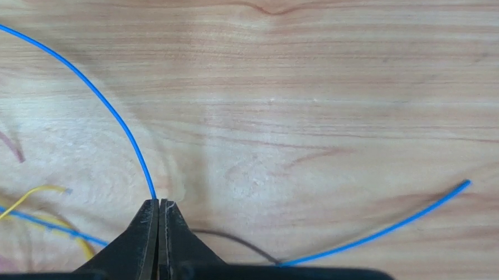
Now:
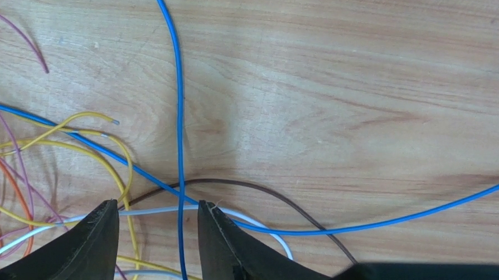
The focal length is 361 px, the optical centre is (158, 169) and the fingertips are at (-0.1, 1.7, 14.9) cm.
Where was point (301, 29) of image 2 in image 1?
[221, 88]
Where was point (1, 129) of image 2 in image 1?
out of view
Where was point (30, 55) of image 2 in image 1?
out of view
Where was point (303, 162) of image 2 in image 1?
[249, 204]
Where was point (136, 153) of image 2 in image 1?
[96, 215]
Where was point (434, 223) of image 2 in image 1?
[386, 245]
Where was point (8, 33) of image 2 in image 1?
out of view
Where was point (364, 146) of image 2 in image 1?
[302, 182]
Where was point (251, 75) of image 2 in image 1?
[185, 133]
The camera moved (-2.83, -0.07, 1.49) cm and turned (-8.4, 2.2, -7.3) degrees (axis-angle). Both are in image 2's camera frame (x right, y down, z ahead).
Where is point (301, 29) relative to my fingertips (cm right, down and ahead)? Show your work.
Same point in image 1: (221, 88)
Lens distortion: small
With the camera's turn undone = (221, 88) rotated by (8.4, -2.2, 7.3) degrees = (223, 39)
Parallax in x = 223 − 301 = -78 px
Pixels from centre = 223 − 158 = 65 px
Depth = (focal length × move right − pixels from centre × move ahead) / parallax = (361 × (-2.83) − 65 × 1.49) / (-78) = (-1021.63 − 96.85) / (-78) = -1118.48 / (-78) = 14.3 cm
Right of the camera = (x − centre x) × depth / focal length = (301 − 158) × 14.3 / 361 = 5.7 cm
Down from the camera = (y − centre y) × depth / focal length = (29 − 169) × 14.3 / 361 = -5.5 cm
Offset = (right, down, depth) − fingertips = (5.7, -5.5, 14.3) − (-0.1, 1.7, 14.9) = (5.8, -7.2, -0.6) cm
Between the fingers? no
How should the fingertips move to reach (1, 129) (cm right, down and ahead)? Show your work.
Same point in image 1: out of view, so can't triangulate
Depth ≈ 16.3 cm
Right of the camera = (x − centre x) × depth / focal length = (1 − 158) × 16.3 / 361 = -7.1 cm
Down from the camera = (y − centre y) × depth / focal length = (129 − 169) × 16.3 / 361 = -1.8 cm
Offset = (right, down, depth) − fingertips = (-7.1, -1.8, 16.3) − (-0.1, 1.7, 14.9) = (-7.0, -3.5, 1.4) cm
Between the fingers? no
